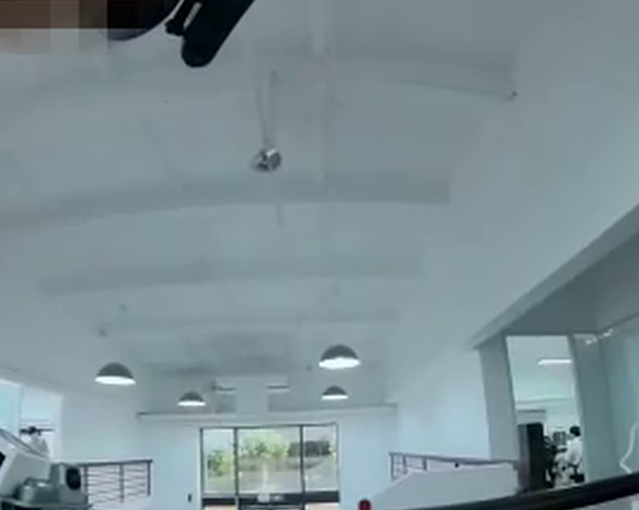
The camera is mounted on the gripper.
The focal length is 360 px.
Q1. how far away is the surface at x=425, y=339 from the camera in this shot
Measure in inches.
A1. 180.8 inches

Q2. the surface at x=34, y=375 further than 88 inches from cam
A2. yes

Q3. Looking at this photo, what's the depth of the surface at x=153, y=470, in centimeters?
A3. 545.3 centimeters

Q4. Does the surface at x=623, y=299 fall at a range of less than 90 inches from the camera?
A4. no

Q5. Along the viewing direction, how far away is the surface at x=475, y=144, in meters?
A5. 3.188 meters

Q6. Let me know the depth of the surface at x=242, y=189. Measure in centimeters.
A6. 374.1 centimeters

